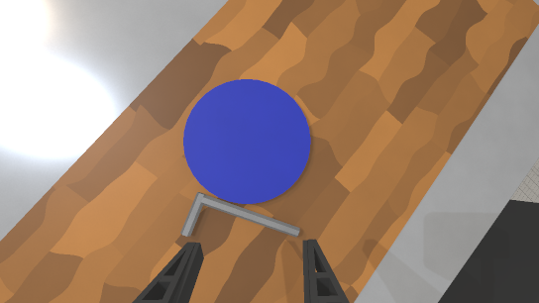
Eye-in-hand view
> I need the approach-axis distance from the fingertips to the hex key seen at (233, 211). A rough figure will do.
6cm
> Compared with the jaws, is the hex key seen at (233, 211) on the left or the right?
left
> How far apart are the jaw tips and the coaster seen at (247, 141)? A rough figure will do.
9cm
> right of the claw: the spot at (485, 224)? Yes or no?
yes
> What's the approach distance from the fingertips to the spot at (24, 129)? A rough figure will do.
8cm
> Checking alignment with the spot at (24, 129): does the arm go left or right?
left
